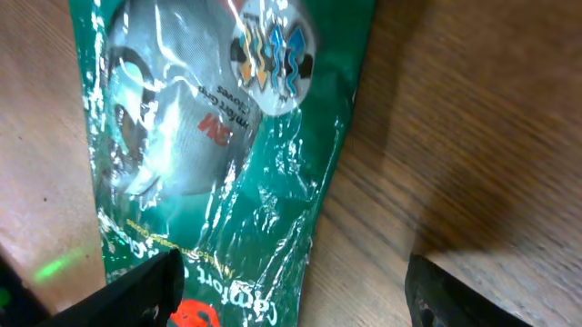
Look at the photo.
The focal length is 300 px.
the green packet ahead of fingertips along the gripper's axis ... 29 millimeters.
left/right shift for the green packet ... Left 23 millimeters.
the green packet vertical alignment error from the gripper's centerline, hand camera ... Up 56 millimeters.
